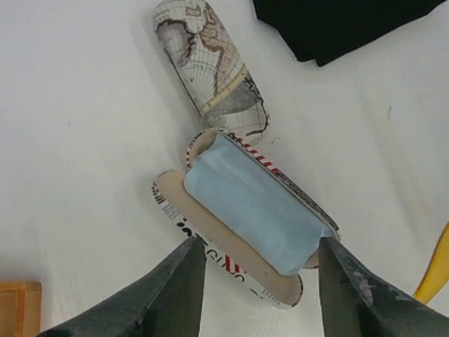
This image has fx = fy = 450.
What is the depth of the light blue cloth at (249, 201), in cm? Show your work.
True size ≈ 13.2 cm
Opposite edges: (199, 157), (310, 255)
Size in pixels = √((310 − 199)² + (255 − 157)²) = 148 px
Depth = focal length × true size / size in pixels = 450 × 13.2 / 148 = 40.1 cm
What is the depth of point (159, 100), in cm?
42.4
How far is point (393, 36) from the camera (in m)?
0.51
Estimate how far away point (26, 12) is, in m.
0.41
